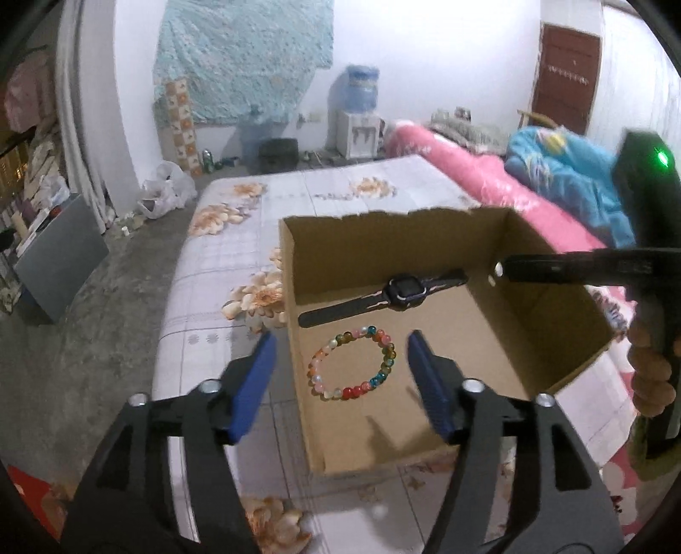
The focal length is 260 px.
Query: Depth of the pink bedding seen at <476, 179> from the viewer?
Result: Approximately 52.9cm.
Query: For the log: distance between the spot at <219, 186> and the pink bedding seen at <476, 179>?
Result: Approximately 59.5cm.
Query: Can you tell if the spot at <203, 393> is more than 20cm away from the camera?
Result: No.
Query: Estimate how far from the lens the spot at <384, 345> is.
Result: Approximately 26.5cm.
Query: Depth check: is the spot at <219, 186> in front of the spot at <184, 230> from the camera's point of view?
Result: Yes.
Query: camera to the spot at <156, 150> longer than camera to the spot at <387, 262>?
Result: Yes.
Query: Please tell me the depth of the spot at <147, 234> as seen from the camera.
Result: Approximately 114.5cm.
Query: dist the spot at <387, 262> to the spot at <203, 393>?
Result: Approximately 25.7cm.
